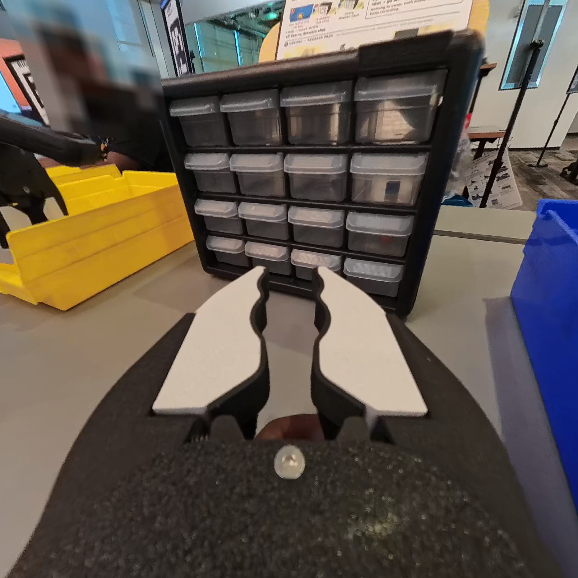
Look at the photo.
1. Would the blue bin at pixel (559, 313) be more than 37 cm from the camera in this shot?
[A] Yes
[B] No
B
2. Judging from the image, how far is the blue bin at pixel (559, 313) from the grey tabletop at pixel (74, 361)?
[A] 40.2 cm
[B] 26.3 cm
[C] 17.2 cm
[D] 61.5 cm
A
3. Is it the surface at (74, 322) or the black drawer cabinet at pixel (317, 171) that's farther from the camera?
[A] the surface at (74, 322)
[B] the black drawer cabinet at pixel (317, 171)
A
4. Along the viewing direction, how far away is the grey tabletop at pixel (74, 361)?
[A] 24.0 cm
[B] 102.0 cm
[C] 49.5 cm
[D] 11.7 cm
A
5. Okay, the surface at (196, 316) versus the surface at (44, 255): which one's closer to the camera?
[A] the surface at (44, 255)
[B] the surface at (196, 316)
B
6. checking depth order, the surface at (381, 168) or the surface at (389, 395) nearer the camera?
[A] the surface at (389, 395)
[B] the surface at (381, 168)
A
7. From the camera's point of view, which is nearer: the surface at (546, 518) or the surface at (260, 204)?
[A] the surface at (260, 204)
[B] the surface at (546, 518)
B
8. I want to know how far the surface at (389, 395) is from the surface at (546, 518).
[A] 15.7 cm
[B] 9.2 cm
A
